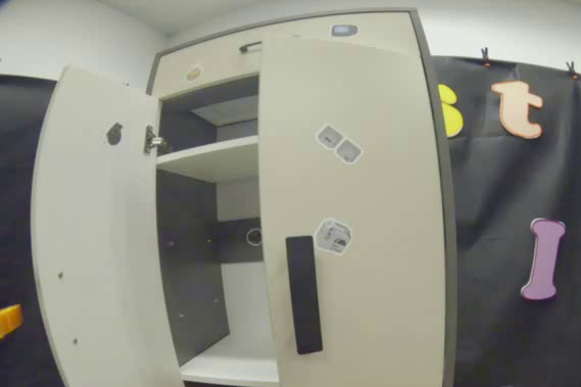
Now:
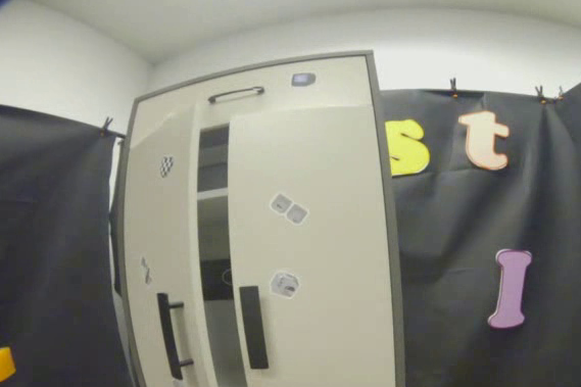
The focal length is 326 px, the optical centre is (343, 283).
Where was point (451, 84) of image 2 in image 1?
[483, 53]
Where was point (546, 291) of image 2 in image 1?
[579, 264]
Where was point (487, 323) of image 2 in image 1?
[520, 294]
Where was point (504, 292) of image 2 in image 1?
[538, 263]
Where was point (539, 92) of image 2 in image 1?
[571, 67]
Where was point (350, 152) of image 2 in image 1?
[402, 99]
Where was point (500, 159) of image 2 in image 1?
[534, 129]
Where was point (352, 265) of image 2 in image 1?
[406, 218]
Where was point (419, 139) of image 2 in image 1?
[452, 104]
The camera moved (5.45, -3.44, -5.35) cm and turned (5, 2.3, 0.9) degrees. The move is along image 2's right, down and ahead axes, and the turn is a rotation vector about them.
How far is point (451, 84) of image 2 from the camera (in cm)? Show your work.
In image 1: (483, 53)
Lens distortion: too large to triangulate
Estimated depth ≈ 100.5 cm
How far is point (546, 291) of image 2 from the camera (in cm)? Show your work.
In image 1: (579, 264)
Lens distortion: too large to triangulate
Estimated depth ≈ 97.2 cm
